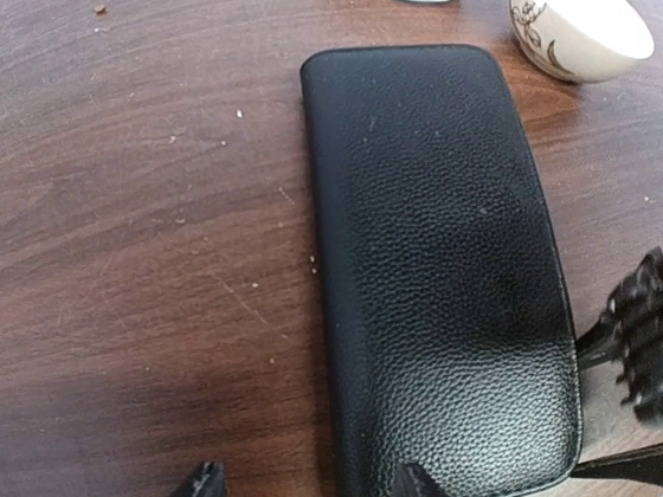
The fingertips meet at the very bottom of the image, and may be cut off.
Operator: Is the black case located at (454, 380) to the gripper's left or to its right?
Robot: Right.
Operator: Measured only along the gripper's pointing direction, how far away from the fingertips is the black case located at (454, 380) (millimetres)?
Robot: 47 millimetres.
